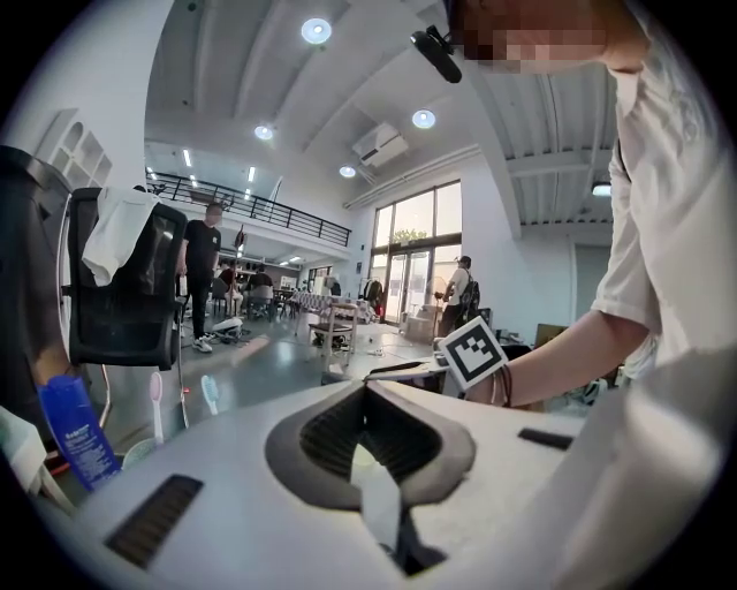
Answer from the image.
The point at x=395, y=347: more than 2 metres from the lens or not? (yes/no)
Yes
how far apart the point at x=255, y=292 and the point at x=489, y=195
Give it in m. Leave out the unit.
5.53
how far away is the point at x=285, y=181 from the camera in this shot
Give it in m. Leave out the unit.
5.05
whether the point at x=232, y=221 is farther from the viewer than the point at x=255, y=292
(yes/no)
Yes
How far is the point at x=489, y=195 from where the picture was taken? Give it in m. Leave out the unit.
3.16
